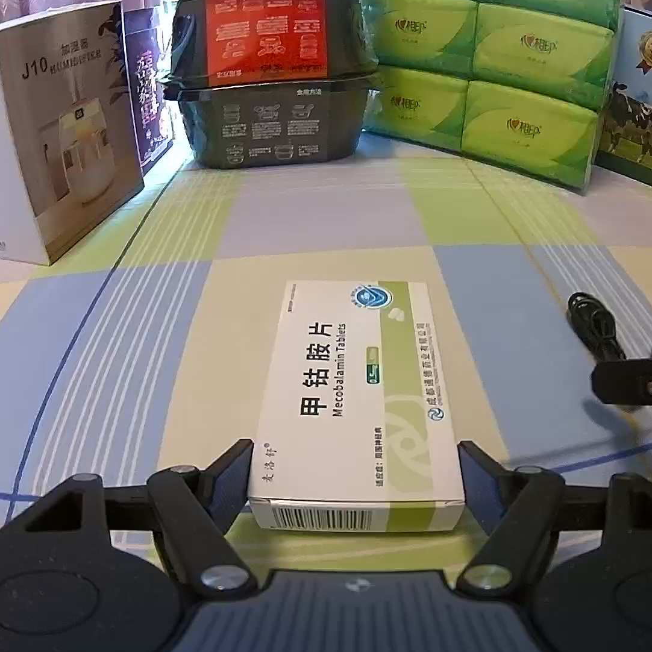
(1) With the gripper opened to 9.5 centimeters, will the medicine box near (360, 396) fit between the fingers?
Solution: Yes
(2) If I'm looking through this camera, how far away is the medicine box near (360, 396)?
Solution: Around 15.6 centimeters
